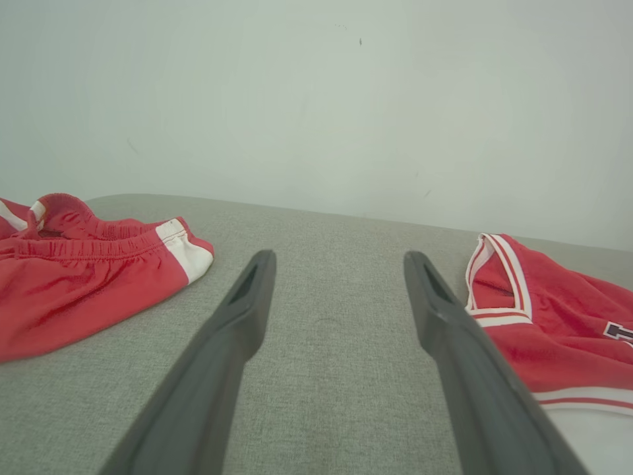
Operator: Tell me the distance from the viewpoint to the surface at (x=422, y=384).
A) 33.7 centimetres B) 50.8 centimetres C) 22.3 centimetres D) 76.7 centimetres
Robot: C
Operator: which is deeper the surface at (x=239, y=59) or the surface at (x=82, y=178)
A) the surface at (x=82, y=178) B) the surface at (x=239, y=59)
Robot: A
Operator: Identify the one closer to the camera: the surface at (x=39, y=61) or the surface at (x=472, y=436).
A) the surface at (x=39, y=61) B) the surface at (x=472, y=436)
Robot: B
Operator: Is the distance from the camera to the surface at (x=347, y=261) smaller than the distance from the camera to the surface at (x=216, y=345)?
A) No B) Yes
Robot: A
Operator: How much is the distance from the surface at (x=39, y=61) to the surface at (x=472, y=436)?
A) 170.5 centimetres B) 79.7 centimetres
Robot: B
